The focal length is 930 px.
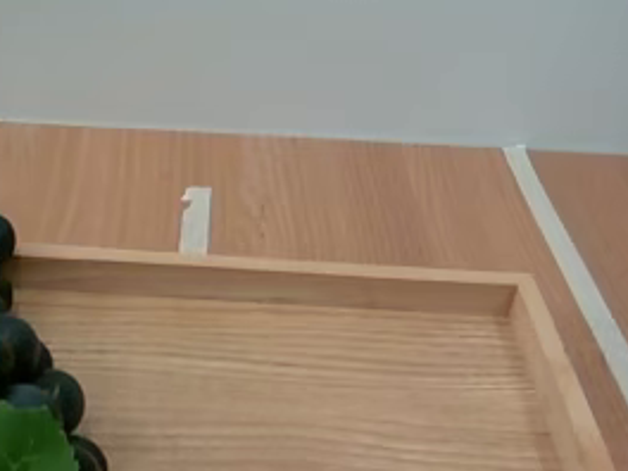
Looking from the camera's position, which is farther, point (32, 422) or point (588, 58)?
point (588, 58)

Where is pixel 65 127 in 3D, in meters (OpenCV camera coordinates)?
(-0.130, -0.056, 0.477)

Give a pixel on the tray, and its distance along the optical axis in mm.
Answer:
[377, 426], 302 mm

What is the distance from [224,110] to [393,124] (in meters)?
0.09

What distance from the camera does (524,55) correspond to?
0.48m

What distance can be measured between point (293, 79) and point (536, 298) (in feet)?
0.62

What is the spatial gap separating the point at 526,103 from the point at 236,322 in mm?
229

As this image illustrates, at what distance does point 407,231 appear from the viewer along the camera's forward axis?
422 mm

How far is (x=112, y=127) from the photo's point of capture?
0.48 meters

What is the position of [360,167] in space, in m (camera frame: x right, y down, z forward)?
(0.022, -0.034, 0.469)

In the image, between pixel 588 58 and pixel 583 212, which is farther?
pixel 588 58

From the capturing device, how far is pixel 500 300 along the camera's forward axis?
13.95 inches

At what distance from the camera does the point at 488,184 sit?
467mm

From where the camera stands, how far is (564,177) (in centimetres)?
48.0

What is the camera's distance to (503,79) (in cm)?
48.4

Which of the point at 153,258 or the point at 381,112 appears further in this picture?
the point at 381,112

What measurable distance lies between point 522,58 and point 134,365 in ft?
0.88

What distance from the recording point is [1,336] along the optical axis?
0.25 meters
